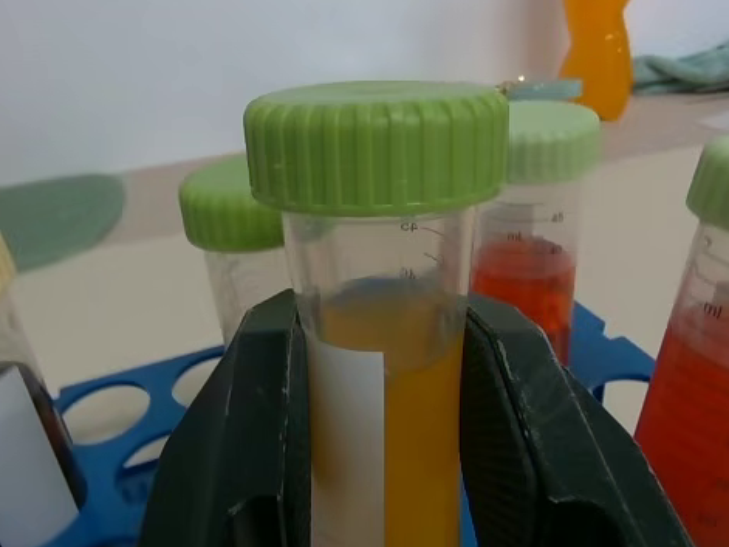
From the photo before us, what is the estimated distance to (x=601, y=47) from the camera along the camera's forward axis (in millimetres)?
541

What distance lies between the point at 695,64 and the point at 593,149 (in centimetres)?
56.7

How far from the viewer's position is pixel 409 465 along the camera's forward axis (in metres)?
0.084

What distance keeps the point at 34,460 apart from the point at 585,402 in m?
0.123

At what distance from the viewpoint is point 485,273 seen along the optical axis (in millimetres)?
164

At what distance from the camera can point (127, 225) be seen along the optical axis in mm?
444

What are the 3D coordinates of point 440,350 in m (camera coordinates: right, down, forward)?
(0.010, 0.010, 0.080)

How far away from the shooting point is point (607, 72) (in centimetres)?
54.9

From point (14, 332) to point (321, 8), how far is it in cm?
49.2

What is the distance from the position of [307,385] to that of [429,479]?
2.1 centimetres

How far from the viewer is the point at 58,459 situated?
14.3cm

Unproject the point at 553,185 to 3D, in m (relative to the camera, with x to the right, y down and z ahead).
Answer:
(0.043, -0.020, 0.144)

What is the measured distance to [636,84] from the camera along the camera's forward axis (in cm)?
63.1

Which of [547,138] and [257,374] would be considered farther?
[547,138]

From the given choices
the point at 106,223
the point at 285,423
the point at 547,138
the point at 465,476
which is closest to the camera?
the point at 285,423

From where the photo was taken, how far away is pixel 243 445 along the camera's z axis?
0.063m

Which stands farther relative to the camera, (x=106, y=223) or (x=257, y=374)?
(x=106, y=223)

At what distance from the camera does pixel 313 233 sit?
0.075 metres

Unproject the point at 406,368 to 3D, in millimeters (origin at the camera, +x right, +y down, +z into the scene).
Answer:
(5, 12, 79)

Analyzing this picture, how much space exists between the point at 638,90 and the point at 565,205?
563 millimetres

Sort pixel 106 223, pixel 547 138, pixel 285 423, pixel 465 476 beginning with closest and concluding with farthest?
pixel 285 423 < pixel 465 476 < pixel 547 138 < pixel 106 223

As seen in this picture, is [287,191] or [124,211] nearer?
[287,191]

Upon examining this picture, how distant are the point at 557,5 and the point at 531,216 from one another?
21.16 inches
